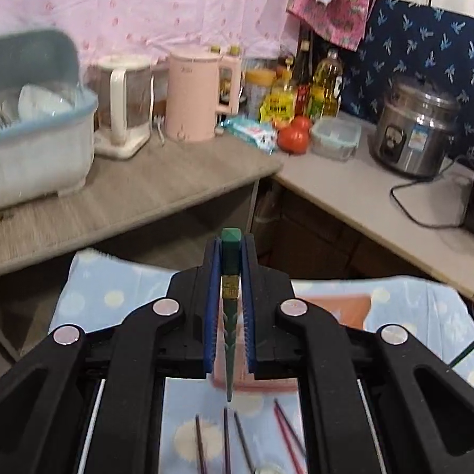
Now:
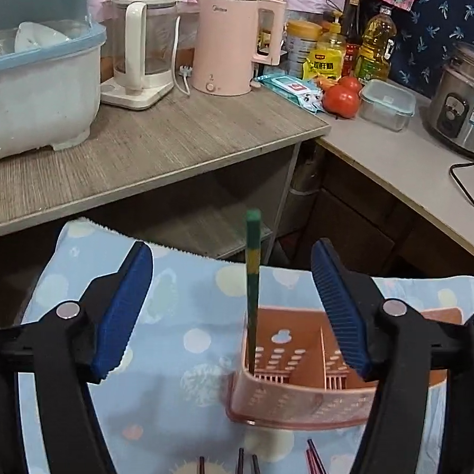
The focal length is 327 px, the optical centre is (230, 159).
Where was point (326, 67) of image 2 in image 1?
[280, 110]
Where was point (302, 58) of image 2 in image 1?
[259, 103]
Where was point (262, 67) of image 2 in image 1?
[224, 116]
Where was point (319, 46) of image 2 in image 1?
[274, 91]
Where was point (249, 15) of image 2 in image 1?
[211, 73]
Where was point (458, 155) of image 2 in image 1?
[400, 177]
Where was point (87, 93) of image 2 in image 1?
[85, 149]
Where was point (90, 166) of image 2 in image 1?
[90, 207]
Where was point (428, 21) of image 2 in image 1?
[374, 58]
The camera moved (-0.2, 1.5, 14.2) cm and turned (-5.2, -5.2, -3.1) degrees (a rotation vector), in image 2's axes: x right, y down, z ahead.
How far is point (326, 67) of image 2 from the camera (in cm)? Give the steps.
Match in image 1: (280, 110)
Lens distortion: too large to triangulate
Depth ≈ 84.2 cm
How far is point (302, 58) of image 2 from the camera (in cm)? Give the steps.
Match in image 1: (259, 103)
Lens distortion: too large to triangulate
Depth ≈ 87.4 cm
